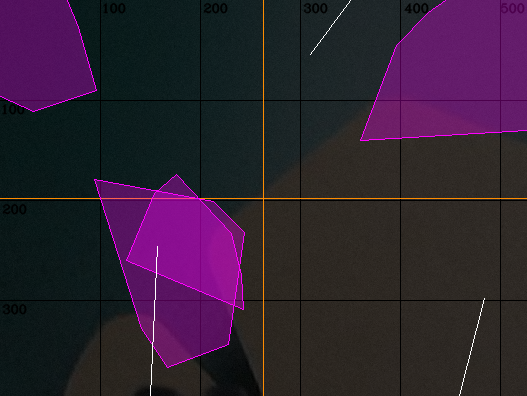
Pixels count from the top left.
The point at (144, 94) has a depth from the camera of 59 centimetres.
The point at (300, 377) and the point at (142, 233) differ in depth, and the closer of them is the point at (300, 377).
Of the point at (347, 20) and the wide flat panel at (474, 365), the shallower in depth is the wide flat panel at (474, 365).
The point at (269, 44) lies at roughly 63 centimetres from the camera.
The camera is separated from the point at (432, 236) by 43 centimetres.
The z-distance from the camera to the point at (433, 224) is 43 centimetres.
